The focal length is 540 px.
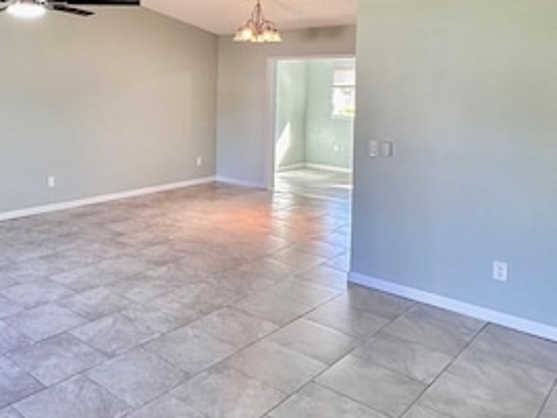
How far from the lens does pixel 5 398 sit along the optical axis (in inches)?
112

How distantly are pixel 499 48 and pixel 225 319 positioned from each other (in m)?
2.67

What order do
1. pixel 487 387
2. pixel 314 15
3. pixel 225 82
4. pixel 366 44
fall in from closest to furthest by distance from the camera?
pixel 487 387 → pixel 366 44 → pixel 314 15 → pixel 225 82

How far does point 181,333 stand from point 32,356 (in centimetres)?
100

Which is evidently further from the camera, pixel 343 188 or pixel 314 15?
pixel 343 188

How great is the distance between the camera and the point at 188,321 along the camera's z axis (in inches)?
158

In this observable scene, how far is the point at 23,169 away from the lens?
20.1 ft

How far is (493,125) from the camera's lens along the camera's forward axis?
4.28m

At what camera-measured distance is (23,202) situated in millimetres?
6238

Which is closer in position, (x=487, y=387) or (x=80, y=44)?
(x=487, y=387)

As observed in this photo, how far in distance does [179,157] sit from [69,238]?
3.24 m

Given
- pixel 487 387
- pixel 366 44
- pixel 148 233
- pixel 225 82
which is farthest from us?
pixel 225 82

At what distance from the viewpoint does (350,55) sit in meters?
7.91

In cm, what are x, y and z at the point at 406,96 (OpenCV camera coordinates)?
(93, -90, 455)

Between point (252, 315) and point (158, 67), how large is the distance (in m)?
4.81

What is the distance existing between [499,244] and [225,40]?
5.84 metres

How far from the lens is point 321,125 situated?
11.9 metres

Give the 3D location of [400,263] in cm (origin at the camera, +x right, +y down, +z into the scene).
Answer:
(87, 37, 486)

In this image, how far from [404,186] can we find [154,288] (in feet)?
7.00

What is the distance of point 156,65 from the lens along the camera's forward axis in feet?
25.5

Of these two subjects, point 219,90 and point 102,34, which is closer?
point 102,34

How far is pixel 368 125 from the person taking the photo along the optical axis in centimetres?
473

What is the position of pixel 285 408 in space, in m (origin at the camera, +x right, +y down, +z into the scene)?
(-0.02, 1.00, 3.16)
